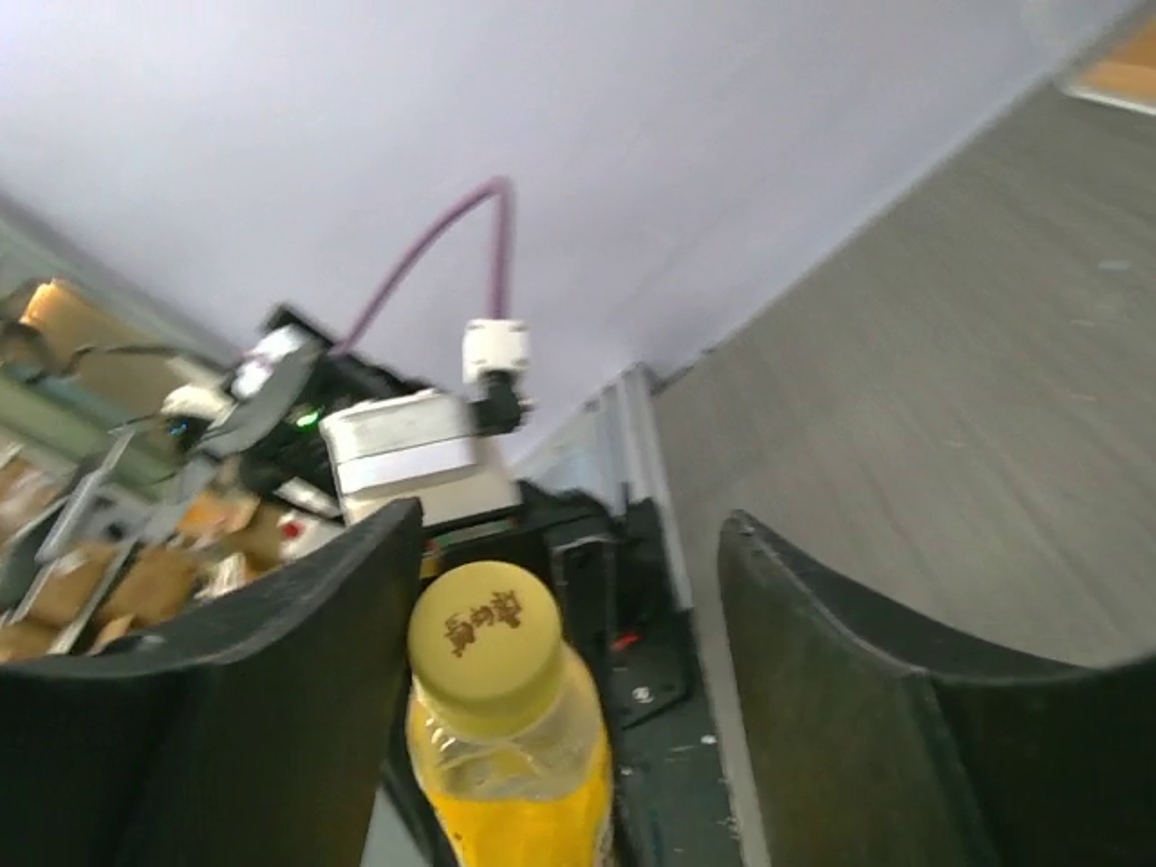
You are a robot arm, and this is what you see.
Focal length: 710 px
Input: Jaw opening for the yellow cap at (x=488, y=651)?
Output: 1.0 inches
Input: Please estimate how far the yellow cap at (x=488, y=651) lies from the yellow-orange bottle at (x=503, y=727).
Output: 0.5 inches
